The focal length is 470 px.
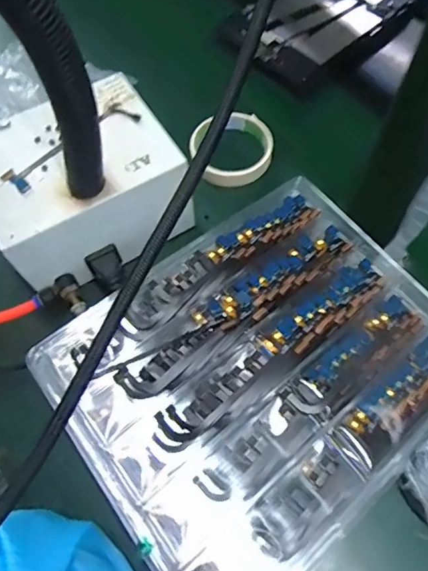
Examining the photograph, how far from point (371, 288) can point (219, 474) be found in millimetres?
183

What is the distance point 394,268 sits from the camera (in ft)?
1.271

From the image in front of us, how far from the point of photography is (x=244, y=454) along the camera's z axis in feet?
1.090

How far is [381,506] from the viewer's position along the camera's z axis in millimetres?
366

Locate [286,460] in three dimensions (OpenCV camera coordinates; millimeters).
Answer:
(50, 118, 331)

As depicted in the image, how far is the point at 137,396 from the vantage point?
339 mm

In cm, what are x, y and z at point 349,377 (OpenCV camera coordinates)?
(10.2, 6.8, 35.5)

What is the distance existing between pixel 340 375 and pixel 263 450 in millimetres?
79

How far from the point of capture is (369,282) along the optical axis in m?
0.383

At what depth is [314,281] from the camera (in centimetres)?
38.3

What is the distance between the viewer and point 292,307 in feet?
1.209

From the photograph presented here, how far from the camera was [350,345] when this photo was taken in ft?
1.201

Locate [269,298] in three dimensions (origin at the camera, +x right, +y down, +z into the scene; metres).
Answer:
(0.045, 0.009, 0.371)

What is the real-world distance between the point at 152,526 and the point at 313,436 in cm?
11.9

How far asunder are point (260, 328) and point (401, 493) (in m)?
0.162

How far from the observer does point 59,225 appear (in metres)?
0.359

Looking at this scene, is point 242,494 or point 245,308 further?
point 245,308

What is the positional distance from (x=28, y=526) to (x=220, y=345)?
6.24 inches

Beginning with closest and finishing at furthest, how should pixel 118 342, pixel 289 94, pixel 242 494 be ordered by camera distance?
pixel 242 494, pixel 118 342, pixel 289 94

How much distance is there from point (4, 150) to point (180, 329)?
0.686 feet

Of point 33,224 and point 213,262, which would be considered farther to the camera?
point 213,262

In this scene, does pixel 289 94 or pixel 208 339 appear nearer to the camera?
pixel 208 339

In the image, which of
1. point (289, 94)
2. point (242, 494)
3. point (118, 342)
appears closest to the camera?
point (242, 494)
